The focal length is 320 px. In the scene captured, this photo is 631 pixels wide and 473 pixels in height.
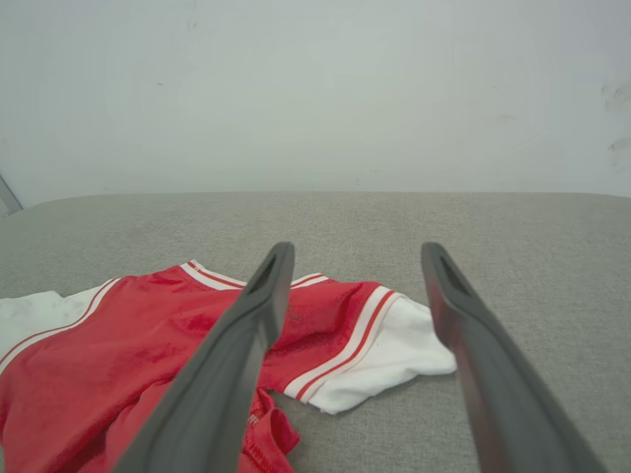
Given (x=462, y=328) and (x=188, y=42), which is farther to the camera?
(x=188, y=42)

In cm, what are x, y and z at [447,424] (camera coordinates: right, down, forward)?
(8.4, 12.1, 19.6)

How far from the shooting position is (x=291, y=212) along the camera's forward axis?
0.45 meters

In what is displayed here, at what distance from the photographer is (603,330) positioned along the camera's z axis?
0.23 meters

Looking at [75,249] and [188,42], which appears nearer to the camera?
[75,249]

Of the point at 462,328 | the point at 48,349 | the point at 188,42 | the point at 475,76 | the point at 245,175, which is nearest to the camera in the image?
the point at 462,328

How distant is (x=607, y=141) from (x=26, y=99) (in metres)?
1.19

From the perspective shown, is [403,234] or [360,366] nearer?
[360,366]

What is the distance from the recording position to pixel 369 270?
1.044ft

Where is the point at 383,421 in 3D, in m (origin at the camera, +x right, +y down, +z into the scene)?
(0.044, 0.121, 0.205)

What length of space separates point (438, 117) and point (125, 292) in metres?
0.53

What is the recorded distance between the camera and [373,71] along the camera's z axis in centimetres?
53.6

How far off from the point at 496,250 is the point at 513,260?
20 millimetres

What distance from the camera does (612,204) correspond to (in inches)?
14.86

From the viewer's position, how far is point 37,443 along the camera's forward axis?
0.22 m

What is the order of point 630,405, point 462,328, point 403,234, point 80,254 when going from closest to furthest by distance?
1. point 462,328
2. point 630,405
3. point 403,234
4. point 80,254

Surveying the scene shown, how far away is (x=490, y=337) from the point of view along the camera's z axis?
0.07 meters

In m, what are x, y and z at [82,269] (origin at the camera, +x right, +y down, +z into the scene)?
(-0.269, 0.038, 0.397)

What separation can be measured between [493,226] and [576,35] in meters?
0.35

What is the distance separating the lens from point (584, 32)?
0.42 metres

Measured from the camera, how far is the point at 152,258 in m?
0.39

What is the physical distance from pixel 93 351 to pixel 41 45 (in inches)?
29.35

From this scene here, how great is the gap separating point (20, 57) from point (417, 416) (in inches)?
38.62
